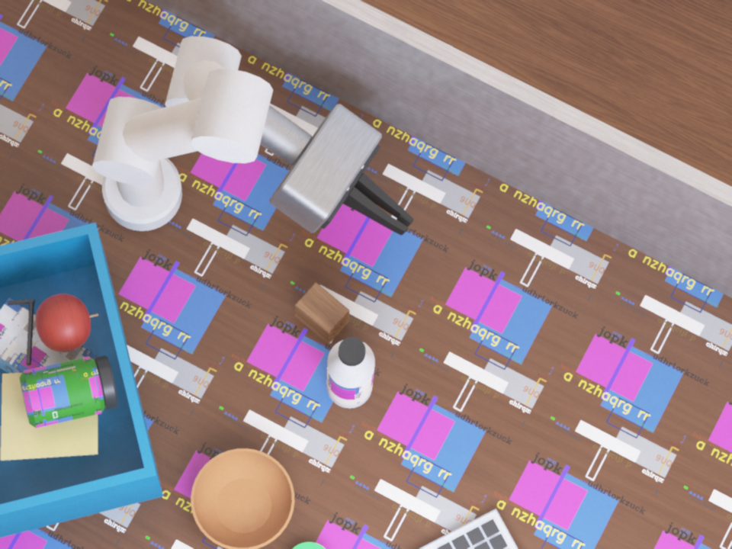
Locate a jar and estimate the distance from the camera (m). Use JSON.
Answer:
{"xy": [68, 390], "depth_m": 2.433}

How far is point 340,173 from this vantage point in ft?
8.264

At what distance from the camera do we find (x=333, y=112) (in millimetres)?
2542

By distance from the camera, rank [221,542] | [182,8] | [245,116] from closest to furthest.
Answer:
[245,116] → [221,542] → [182,8]

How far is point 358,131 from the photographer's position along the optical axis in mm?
2544

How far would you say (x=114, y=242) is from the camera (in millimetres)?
2637

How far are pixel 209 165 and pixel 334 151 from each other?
0.209m

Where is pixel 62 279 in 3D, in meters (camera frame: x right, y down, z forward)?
(-0.357, 0.006, 2.620)

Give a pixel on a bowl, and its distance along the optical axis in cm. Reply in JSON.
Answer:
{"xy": [242, 499], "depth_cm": 254.8}

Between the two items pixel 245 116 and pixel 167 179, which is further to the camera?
pixel 167 179

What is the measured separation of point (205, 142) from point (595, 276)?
56.5cm

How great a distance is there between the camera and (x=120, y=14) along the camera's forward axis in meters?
2.722

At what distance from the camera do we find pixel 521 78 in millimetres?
3596

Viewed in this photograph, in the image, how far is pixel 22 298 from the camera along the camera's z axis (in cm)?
261.2

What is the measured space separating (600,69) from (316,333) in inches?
45.66

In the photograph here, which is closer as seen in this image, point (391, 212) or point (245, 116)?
point (245, 116)

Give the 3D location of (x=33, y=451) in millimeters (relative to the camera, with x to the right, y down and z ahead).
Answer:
(-368, 196, 2466)

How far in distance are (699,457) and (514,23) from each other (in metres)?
1.223

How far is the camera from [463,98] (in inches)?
98.24
